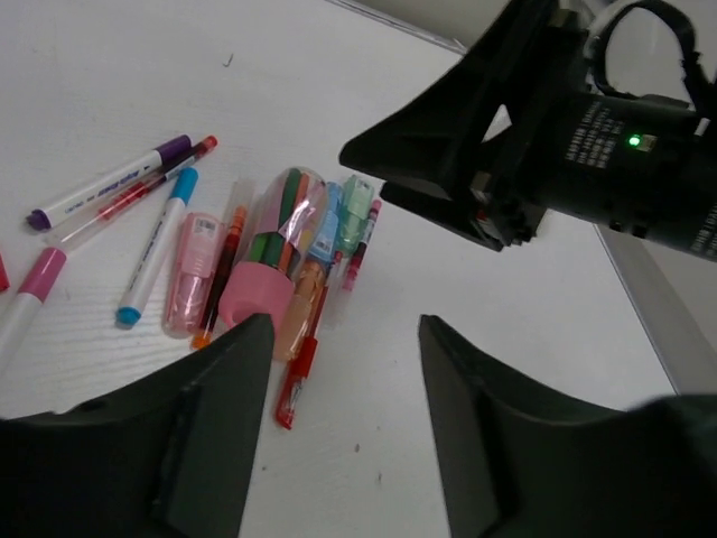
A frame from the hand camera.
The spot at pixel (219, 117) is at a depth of 35.8 cm.
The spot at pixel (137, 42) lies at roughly 34.2 cm from the camera.
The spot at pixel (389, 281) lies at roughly 39.5 cm from the camera.
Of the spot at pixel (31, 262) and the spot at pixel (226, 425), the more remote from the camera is the spot at pixel (31, 262).
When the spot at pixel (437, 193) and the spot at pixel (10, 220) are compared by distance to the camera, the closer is the spot at pixel (437, 193).
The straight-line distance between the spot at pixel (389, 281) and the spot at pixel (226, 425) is 30.1 cm.
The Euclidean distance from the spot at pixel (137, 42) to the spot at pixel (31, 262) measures 20.4 cm.
